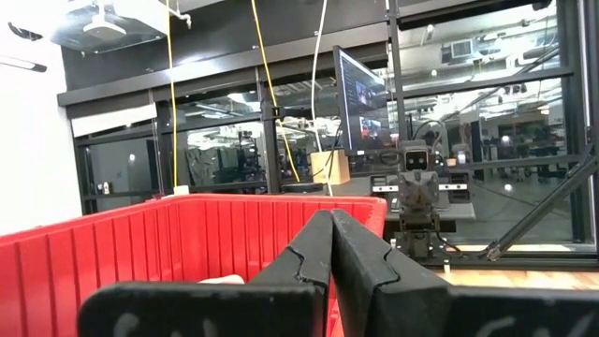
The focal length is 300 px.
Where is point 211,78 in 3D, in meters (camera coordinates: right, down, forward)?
(-1.025, -1.063, 3.432)

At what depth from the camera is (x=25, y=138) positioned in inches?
146.77

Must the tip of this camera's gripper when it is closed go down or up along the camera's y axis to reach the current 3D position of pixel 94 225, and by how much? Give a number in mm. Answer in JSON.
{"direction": "down", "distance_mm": 64}

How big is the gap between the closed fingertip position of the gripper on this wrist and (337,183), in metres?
1.452

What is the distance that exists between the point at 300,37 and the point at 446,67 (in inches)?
55.76

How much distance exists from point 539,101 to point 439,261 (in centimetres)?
267.9

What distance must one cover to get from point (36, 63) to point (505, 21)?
16.965 feet

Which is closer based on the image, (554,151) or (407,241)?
(407,241)

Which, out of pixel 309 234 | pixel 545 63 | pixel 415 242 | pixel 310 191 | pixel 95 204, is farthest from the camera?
pixel 95 204

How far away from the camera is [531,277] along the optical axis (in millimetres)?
641

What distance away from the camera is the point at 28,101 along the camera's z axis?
147.96 inches

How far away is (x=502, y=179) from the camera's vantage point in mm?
2785

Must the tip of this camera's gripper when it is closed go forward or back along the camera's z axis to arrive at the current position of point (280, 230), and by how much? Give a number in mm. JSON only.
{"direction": "forward", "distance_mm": 523}

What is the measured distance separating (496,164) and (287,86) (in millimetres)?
2157

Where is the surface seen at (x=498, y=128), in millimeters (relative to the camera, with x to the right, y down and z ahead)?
(1802, -394, 2754)

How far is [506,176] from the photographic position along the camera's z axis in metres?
2.767

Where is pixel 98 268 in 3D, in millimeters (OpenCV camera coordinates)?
(-320, 152, 471)

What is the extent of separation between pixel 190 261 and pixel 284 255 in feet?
2.241

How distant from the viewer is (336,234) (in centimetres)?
8.6

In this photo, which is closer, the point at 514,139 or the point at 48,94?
the point at 514,139

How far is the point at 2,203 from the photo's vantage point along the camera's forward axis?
11.475ft

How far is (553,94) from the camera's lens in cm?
254.6

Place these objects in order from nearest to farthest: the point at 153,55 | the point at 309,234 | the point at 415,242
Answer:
1. the point at 309,234
2. the point at 415,242
3. the point at 153,55

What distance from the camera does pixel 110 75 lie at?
13.229ft

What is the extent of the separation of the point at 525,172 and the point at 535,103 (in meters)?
0.614

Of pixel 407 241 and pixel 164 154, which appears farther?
pixel 164 154

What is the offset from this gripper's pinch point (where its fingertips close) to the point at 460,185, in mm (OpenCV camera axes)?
(295, 8, 469)
